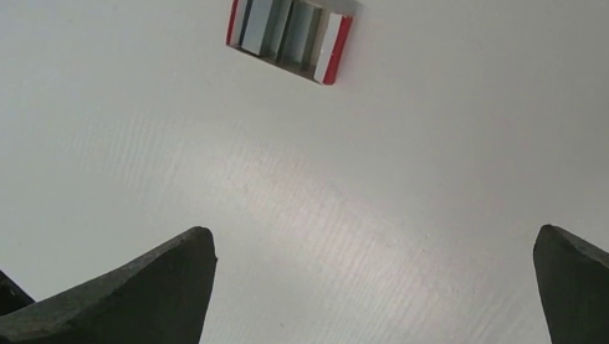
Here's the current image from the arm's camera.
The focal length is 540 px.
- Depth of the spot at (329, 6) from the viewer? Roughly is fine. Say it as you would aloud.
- Twenty-eight centimetres.
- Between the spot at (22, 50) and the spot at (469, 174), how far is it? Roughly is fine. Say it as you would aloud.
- Thirty-three centimetres.
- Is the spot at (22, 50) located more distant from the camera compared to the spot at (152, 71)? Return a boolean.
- True
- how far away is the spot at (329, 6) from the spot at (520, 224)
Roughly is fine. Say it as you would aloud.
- Fifteen centimetres.
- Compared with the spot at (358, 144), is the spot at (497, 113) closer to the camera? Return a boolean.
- True
